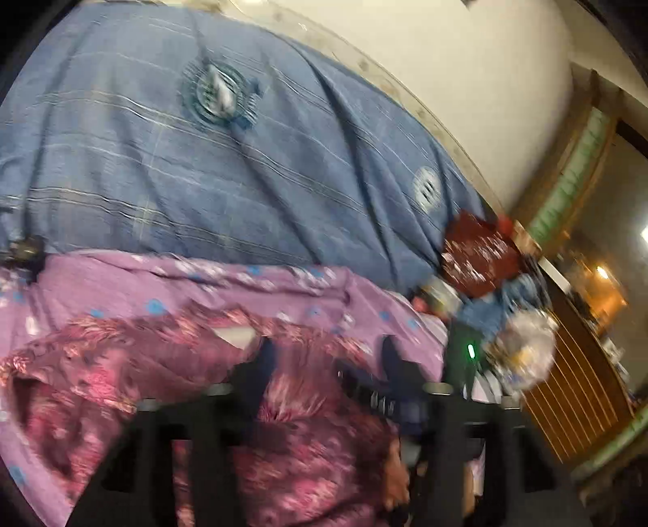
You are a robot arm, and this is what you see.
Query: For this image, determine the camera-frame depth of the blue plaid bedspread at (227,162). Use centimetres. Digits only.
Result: 31.2
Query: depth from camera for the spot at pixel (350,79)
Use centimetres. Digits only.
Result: 37.6
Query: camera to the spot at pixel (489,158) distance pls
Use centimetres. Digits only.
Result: 103.8
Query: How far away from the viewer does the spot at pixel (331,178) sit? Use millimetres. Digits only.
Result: 416
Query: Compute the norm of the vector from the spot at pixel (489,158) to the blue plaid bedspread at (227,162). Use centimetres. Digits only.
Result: 134.7
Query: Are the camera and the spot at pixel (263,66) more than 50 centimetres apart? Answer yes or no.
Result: No
